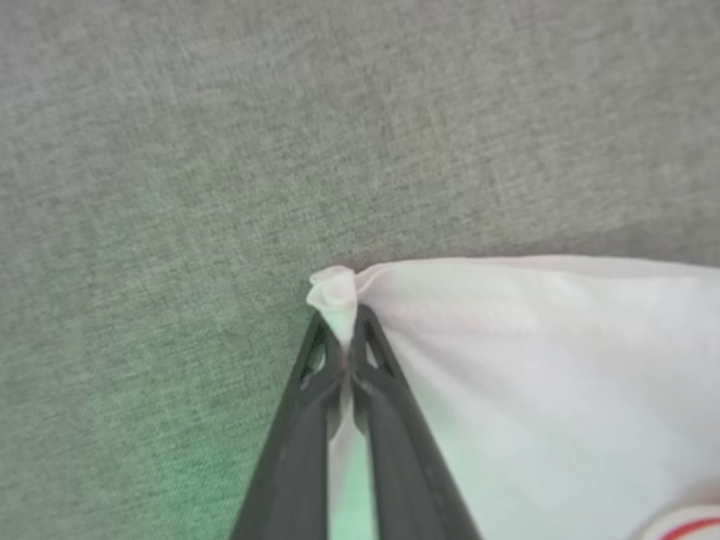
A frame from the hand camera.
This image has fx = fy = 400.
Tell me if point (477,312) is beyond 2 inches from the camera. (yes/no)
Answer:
Yes.
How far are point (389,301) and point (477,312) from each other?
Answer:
0.8 inches.
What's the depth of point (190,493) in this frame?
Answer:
4.2 inches.
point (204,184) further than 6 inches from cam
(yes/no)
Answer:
No.
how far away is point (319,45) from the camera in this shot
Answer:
3.7 inches.
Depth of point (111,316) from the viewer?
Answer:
3.9 inches.
